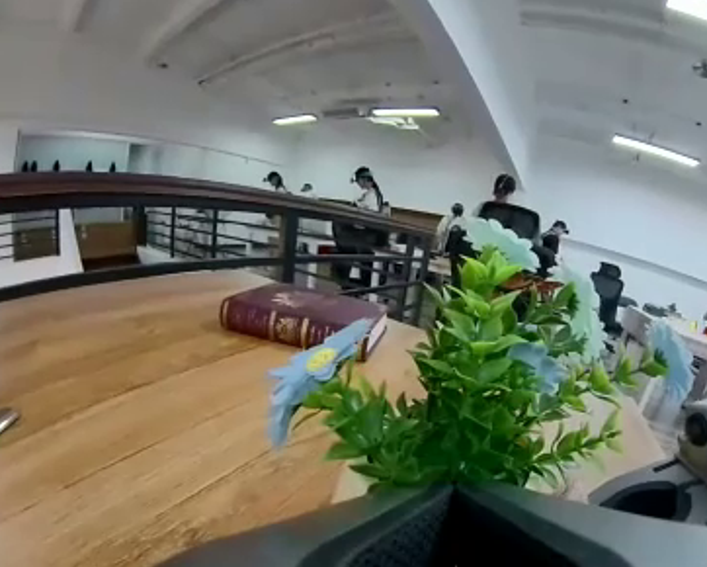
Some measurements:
Looking at pixel (250, 376) and pixel (291, 233), the one further back is pixel (291, 233).
Pixel (315, 212) sits 1.180 m from the camera.
As for pixel (206, 358) and pixel (198, 415), the farther away is pixel (206, 358).
In this photo, of pixel (336, 284) and pixel (188, 270), the one closer to the camera is pixel (188, 270).
As the crow flies, pixel (315, 212) to pixel (336, 284) is 1.725 m.
